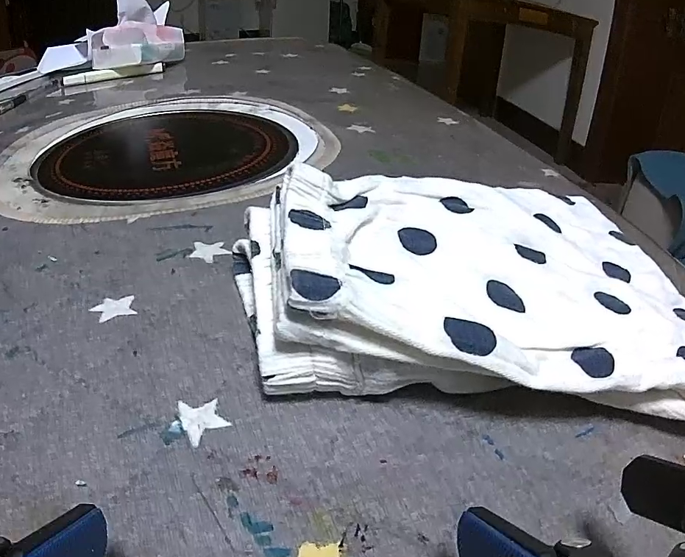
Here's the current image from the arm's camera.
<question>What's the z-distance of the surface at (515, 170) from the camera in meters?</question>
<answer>0.468</answer>
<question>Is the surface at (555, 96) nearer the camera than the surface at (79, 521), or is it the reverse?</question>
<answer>surface at (79, 521)</answer>
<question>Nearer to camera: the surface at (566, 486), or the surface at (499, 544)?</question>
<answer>surface at (499, 544)</answer>
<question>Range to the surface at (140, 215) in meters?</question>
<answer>0.341</answer>
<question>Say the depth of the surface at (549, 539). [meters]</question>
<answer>0.169</answer>
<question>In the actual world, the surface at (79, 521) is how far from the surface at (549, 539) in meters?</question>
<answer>0.154</answer>
